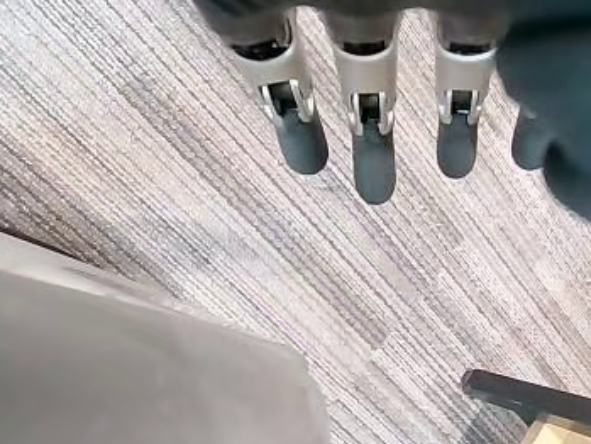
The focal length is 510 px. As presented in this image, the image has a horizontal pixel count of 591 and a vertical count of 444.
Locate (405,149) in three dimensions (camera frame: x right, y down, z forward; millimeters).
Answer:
(108, -70, 490)

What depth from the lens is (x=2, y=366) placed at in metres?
0.151

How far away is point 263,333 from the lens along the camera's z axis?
0.427 m

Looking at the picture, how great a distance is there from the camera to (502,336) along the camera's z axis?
1.648 feet

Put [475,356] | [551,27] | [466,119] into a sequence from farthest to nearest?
1. [475,356]
2. [466,119]
3. [551,27]

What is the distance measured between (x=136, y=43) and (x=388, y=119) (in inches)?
12.33

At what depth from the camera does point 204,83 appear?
0.428 meters

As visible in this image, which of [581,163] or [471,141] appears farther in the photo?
[471,141]

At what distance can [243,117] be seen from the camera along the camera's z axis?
17.24 inches

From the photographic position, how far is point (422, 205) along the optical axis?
19.26 inches

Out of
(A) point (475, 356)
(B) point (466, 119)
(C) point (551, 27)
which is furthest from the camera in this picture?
(A) point (475, 356)

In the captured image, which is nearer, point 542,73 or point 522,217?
point 542,73

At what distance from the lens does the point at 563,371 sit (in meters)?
0.525

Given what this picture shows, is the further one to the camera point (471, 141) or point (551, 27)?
point (471, 141)

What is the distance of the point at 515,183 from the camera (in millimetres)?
524

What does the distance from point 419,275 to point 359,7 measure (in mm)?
419

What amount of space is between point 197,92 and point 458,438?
1.291ft

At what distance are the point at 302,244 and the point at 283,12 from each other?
353 millimetres

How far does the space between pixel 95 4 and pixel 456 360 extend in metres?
0.417

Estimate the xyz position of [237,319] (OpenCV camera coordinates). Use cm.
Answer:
(-4.3, 7.8, 42.3)

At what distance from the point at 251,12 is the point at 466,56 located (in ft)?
0.180

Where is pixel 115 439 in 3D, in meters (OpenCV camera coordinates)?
(-0.051, 0.064, 0.159)

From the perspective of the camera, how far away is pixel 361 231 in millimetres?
466
